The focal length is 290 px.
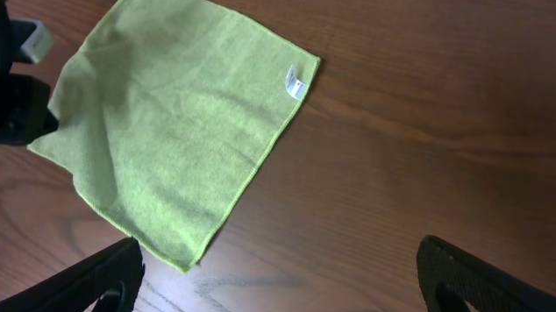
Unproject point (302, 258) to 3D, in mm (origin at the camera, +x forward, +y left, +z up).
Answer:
(304, -26, -109)

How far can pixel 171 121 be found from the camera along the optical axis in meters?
0.350

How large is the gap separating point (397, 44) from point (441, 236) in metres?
0.223

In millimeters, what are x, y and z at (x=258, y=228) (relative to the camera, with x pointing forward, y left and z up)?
(315, 22, -80)

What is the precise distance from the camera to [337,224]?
12.10 inches

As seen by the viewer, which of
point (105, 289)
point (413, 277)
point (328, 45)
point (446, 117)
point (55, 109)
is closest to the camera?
point (105, 289)

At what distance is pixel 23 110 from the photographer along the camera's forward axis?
0.262 m

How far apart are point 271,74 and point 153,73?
15.4 centimetres

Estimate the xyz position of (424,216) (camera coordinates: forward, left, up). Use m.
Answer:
(0.300, -0.154, -0.064)

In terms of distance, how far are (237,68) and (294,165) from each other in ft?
0.464

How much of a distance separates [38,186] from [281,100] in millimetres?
326

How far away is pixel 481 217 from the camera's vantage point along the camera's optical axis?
294 mm

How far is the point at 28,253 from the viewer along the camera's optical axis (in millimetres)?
339

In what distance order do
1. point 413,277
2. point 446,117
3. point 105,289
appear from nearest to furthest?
point 105,289 < point 413,277 < point 446,117

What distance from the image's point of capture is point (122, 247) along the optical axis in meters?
0.085

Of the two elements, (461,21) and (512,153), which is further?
(461,21)

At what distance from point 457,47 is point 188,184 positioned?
0.353 metres

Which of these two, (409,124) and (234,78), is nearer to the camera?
(409,124)

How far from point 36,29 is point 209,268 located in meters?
0.306

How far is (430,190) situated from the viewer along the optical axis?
304 millimetres

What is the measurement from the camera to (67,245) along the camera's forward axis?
1.101 ft

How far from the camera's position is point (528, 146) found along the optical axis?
0.302m

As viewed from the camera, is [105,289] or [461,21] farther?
[461,21]
